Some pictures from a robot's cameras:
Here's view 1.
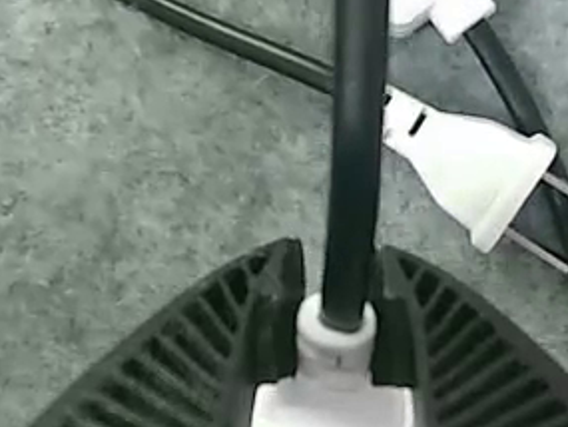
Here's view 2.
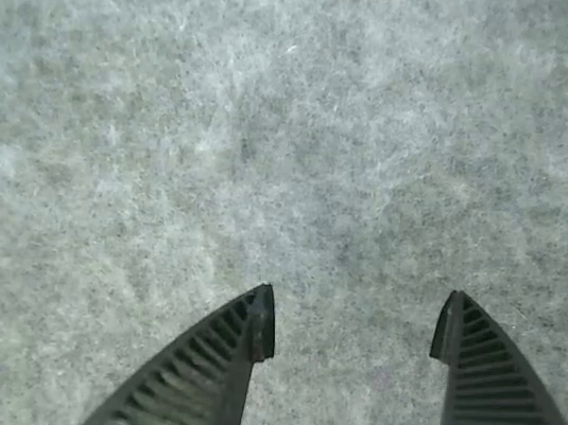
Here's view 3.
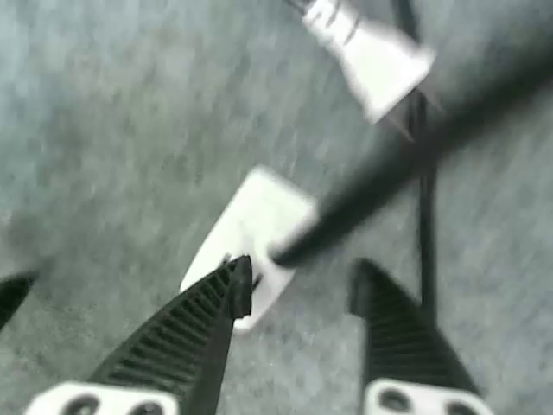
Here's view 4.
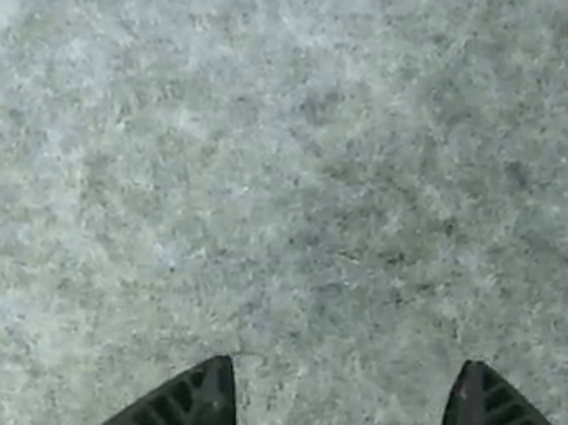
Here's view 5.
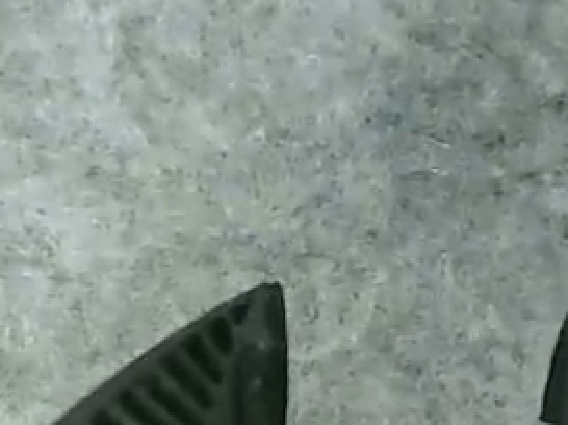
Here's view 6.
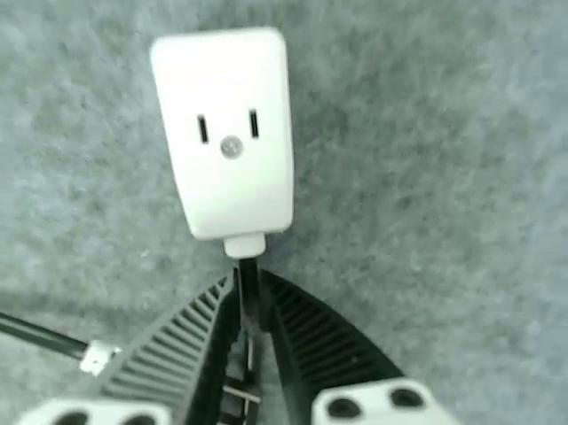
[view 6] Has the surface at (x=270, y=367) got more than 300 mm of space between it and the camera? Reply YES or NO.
NO
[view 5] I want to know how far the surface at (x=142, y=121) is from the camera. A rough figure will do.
About 175 mm
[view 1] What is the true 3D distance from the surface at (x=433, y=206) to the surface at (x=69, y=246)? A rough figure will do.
About 78 mm
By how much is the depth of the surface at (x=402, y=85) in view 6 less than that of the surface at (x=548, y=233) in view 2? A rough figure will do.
60 mm
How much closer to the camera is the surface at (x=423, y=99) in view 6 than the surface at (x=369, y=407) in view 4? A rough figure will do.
66 mm
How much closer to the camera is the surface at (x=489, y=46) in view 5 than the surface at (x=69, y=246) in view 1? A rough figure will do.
29 mm
